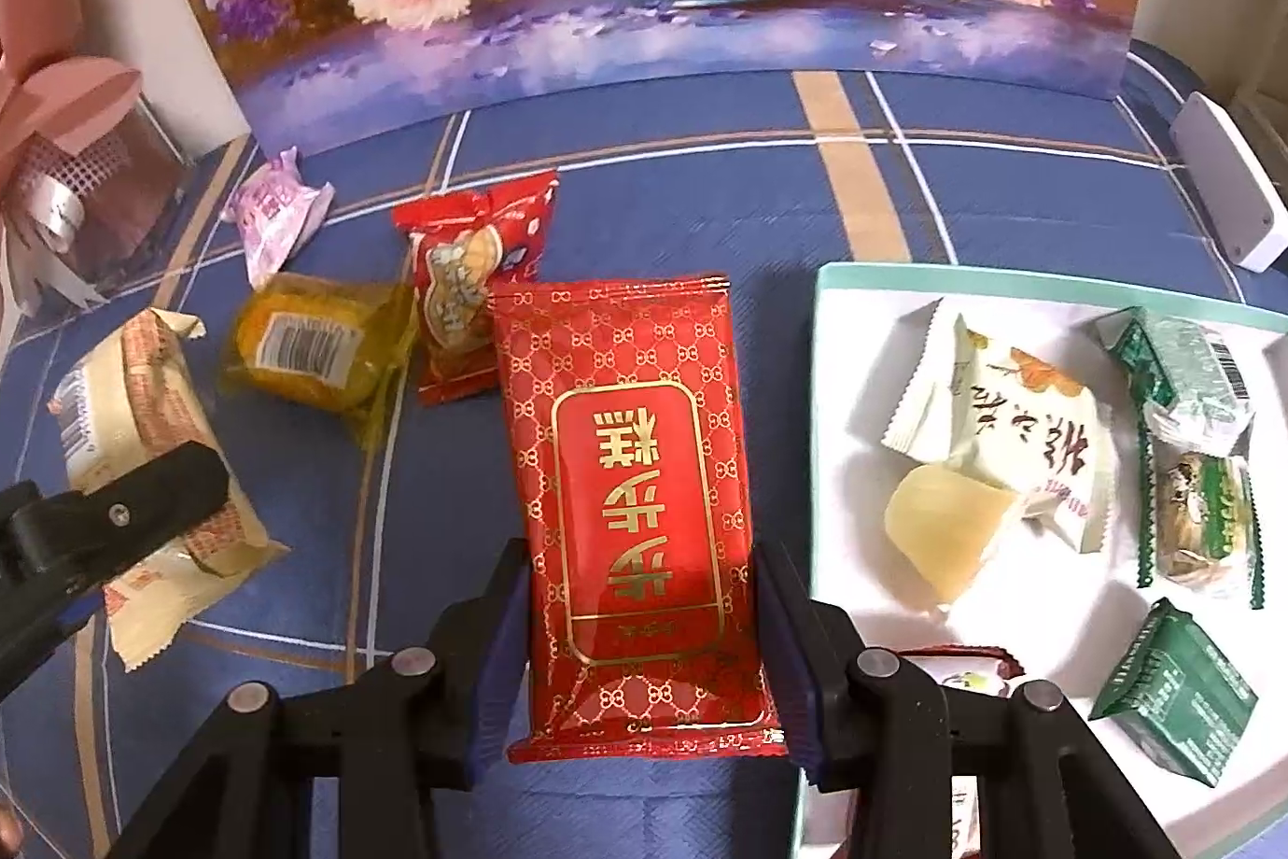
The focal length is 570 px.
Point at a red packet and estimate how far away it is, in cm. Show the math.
Location: (620, 378)
Edge pixels: (527, 524), (749, 514)
Apparent size = √((749 - 527)² + (524 - 514)²) = 222 px
Real size ≈ 4.6 cm
Distance from the camera = focal length · real size / apparent size = 570 · 4.6 / 222 = 11.8 cm
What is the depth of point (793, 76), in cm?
27.9
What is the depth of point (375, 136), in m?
0.316
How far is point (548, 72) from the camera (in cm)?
28.8
